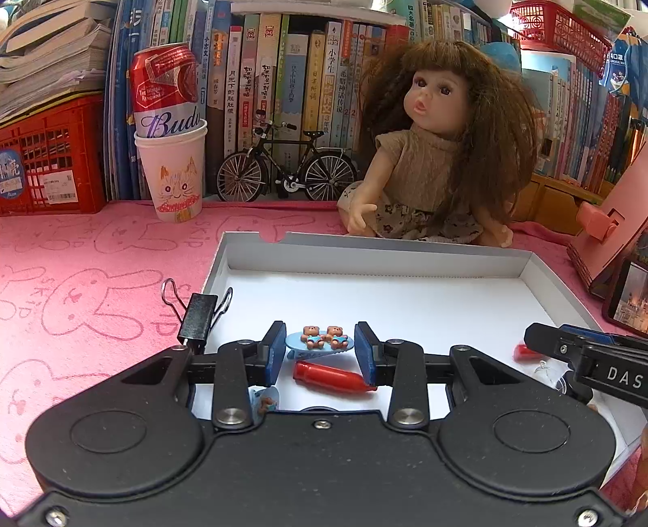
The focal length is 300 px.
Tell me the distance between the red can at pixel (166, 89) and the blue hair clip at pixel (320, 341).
245 mm
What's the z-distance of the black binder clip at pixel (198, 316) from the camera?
145 mm
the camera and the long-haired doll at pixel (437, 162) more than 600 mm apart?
nope
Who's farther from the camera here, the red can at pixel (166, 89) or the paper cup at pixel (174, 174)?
the paper cup
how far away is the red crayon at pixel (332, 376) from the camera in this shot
152 mm
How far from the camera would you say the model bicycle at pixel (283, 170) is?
354 mm
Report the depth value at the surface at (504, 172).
246 mm
